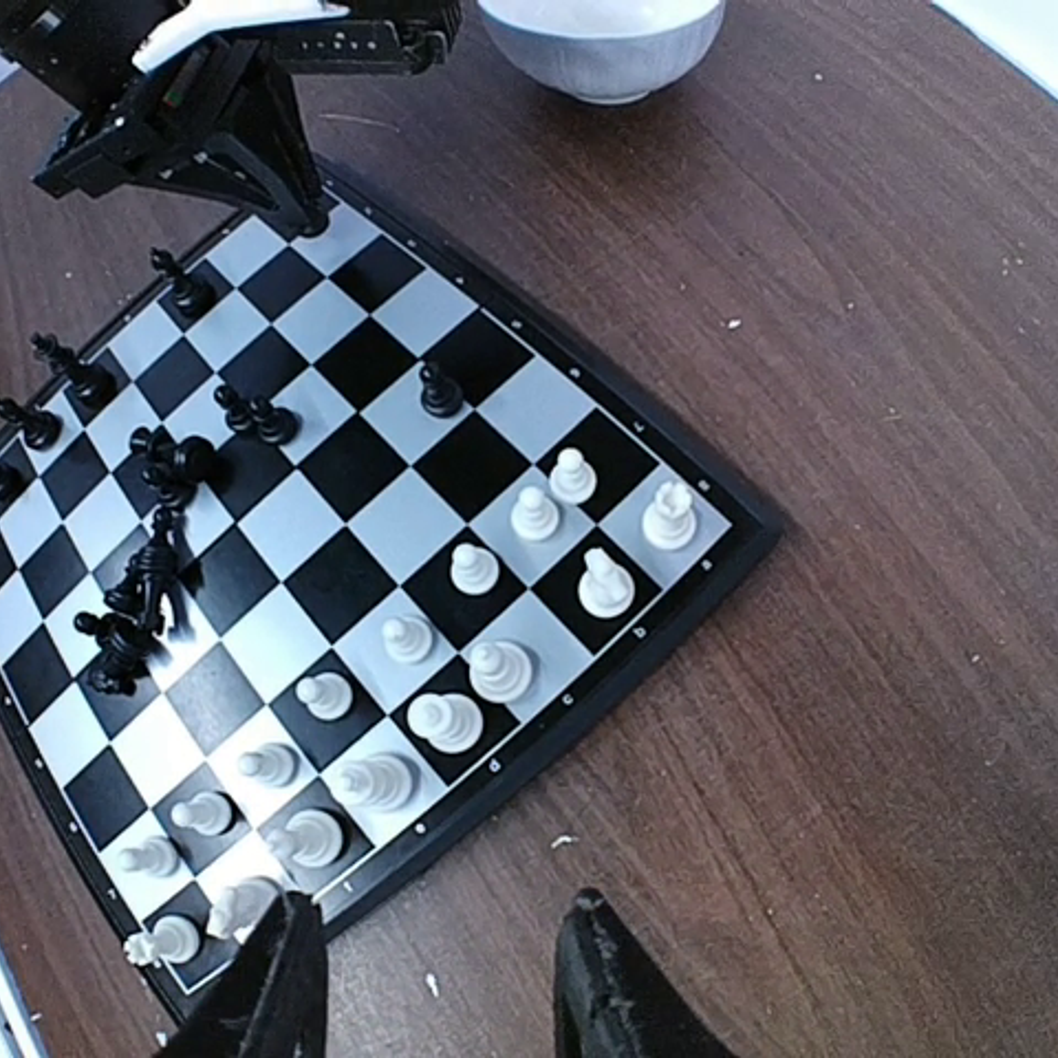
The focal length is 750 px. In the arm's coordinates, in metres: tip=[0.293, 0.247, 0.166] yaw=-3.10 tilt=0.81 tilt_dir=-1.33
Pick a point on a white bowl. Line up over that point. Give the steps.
White bowl: at (607, 54)
Spot straight below the gripper: (535, 853)
Gap right in the image ≈ 0.061 m
Gap up in the image ≈ 0.302 m
Image right, in the arm's axes = (cos(yaw), sin(yaw)) = (cos(-3.10), sin(-3.10)) = (-0.999, -0.042)
Image up, in the arm's axes = (-sin(yaw), cos(yaw)) = (0.042, -0.999)
Move = gap right × image right + gap up × image up = 0.061 × (-0.999, -0.042) + 0.302 × (0.042, -0.999) = (-0.048, -0.304) m
Goal = tip + move = (0.293, 0.247) + (-0.048, -0.304) = (0.245, -0.057) m
Length of the move = √((-0.048)² + (-0.304)²) = 0.308 m
Lined up to begin with (within 0.02 m)? 0.308 ≥ 0.02, so no
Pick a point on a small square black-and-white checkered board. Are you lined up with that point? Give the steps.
Small square black-and-white checkered board: at (322, 538)
Spot straight below the gripper: (535, 853)
Gap right in the image ≈ -0.070 m
Gap up in the image ≈ 0.113 m
Image right, in the arm's axes = (cos(yaw), sin(yaw)) = (cos(-3.10), sin(-3.10)) = (-0.999, -0.042)
Image up, in the arm's axes = (-sin(yaw), cos(yaw)) = (0.042, -0.999)
Move = gap right × image right + gap up × image up = -0.070 × (-0.999, -0.042) + 0.113 × (0.042, -0.999) = (0.075, -0.110) m
Goal = tip + move = (0.293, 0.247) + (0.075, -0.110) = (0.368, 0.137) m
Length of the move = √(0.075² + (-0.110)²) = 0.133 m
Lined up (within 0.02 m)? 0.133 ≥ 0.02, so no
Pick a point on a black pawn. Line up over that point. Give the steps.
Black pawn: at (1, 479)
Spot straight below the gripper: (535, 853)
Gap right in the image ≈ -0.235 m
Gap up in the image ≈ 0.155 m
Image right, in the arm's axes = (cos(yaw), sin(yaw)) = (cos(-3.10), sin(-3.10)) = (-0.999, -0.042)
Image up, in the arm's axes = (-sin(yaw), cos(yaw)) = (0.042, -0.999)
Move = gap right × image right + gap up × image up = -0.235 × (-0.999, -0.042) + 0.155 × (0.042, -0.999) = (0.241, -0.145) m
Goal = tip + move = (0.293, 0.247) + (0.241, -0.145) = (0.534, 0.102) m
Length of the move = √(0.241² + (-0.145)²) = 0.281 m
Lined up to begin with (within 0.02 m)? 0.281 ≥ 0.02, so no
